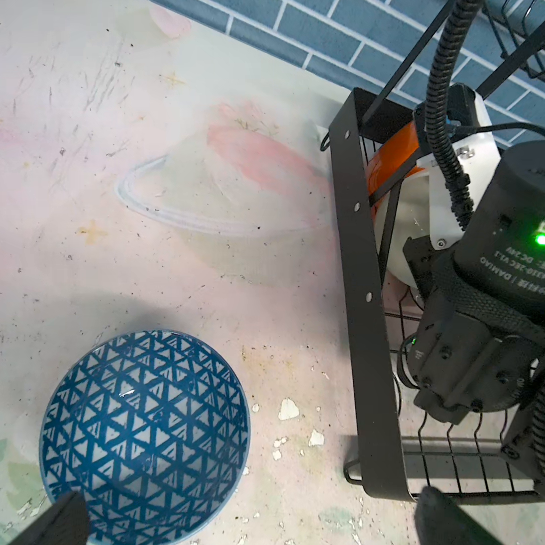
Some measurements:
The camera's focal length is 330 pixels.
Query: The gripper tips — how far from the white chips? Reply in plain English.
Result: 8.5 in, roughly.
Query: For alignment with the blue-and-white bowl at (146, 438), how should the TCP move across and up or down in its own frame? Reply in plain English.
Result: Move the gripper 2.9 in to the left and 3.9 in down.
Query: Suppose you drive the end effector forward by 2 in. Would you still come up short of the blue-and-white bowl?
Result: Yes
